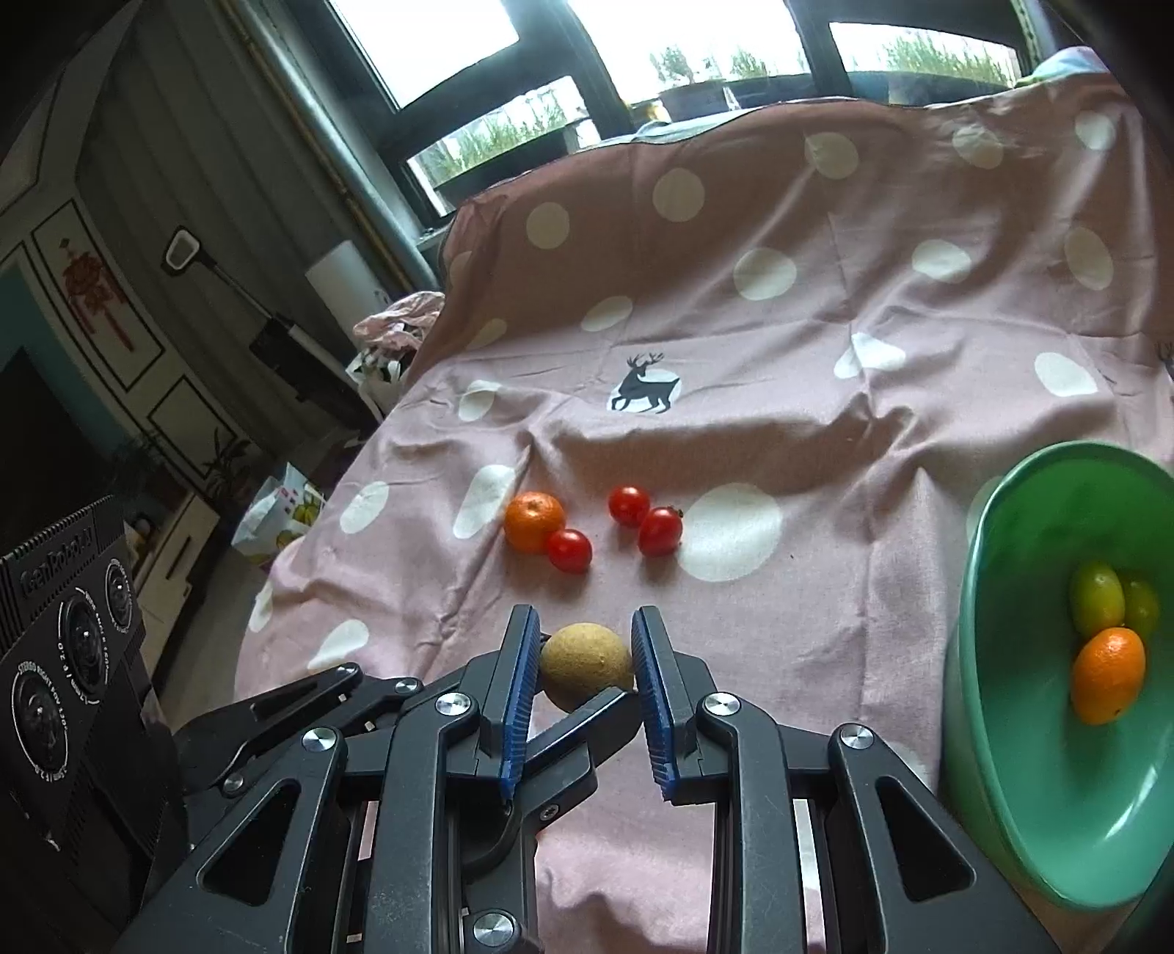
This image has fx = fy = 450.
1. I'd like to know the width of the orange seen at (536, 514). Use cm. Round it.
4
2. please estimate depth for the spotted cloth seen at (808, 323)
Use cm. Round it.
35
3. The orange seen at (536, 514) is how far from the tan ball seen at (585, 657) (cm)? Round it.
19
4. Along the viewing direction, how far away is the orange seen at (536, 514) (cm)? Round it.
29
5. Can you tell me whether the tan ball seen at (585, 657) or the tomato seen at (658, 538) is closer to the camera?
tan ball
